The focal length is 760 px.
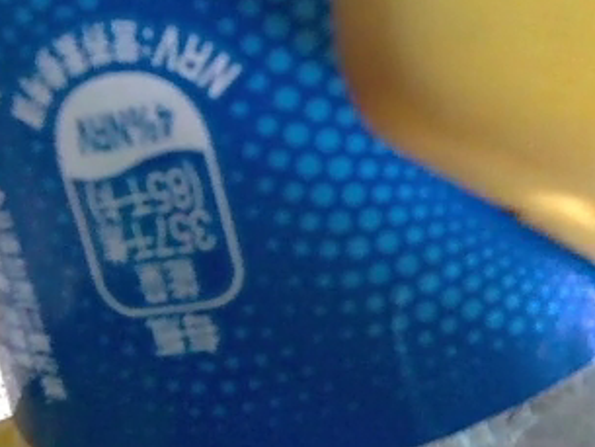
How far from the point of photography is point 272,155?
0.05m

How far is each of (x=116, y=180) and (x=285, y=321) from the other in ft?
0.05

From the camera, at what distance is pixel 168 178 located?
49mm

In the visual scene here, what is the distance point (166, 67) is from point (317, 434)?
0.03m

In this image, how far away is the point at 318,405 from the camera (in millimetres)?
53

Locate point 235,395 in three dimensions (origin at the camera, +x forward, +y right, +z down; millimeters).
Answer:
(53, -4, 11)

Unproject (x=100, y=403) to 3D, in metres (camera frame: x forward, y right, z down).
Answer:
(0.056, -0.014, 0.013)

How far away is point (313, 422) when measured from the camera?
5.3cm

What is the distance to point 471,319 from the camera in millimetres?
52

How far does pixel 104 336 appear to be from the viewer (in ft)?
0.18

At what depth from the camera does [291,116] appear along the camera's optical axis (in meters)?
0.05

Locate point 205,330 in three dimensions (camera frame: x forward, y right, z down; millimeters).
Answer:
(52, -6, 7)

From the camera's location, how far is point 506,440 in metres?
0.06

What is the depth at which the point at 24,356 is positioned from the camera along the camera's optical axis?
0.06 metres

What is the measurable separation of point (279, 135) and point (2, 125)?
0.02m

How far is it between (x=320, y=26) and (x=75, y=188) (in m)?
0.02

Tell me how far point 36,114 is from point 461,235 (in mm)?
29
